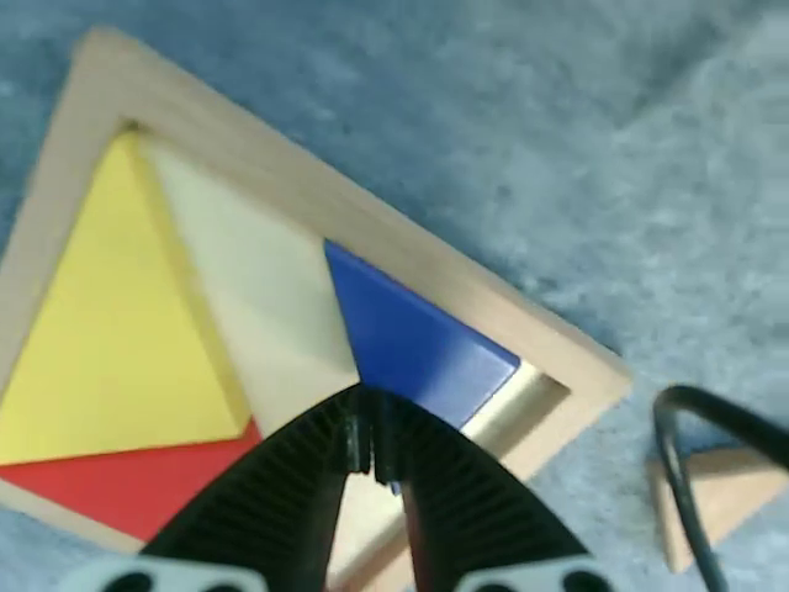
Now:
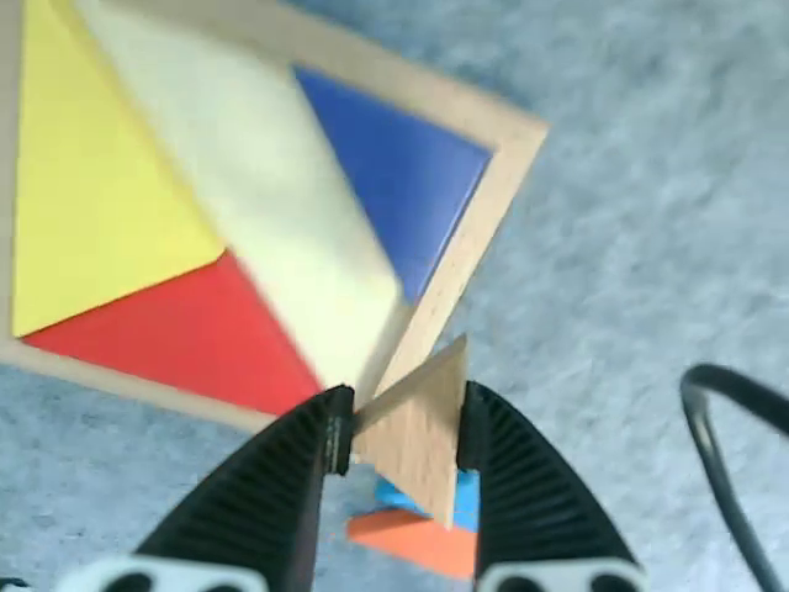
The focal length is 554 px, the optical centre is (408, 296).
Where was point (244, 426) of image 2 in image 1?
out of view
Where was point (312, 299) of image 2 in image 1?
hidden
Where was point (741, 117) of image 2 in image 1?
out of view
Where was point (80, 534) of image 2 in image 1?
out of view
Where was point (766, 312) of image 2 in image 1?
out of view
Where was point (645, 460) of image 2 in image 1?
out of view
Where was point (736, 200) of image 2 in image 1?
out of view
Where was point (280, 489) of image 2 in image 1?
on the gripper
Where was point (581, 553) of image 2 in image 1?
on the gripper
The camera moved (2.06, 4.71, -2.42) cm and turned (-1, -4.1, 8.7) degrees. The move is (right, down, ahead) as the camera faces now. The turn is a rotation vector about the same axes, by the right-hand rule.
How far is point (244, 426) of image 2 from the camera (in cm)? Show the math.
Match in image 1: out of view, so can't triangulate
Estimated depth: about 17.6 cm
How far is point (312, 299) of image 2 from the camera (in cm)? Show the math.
Match in image 1: hidden, so can't triangulate
Estimated depth: about 15.8 cm
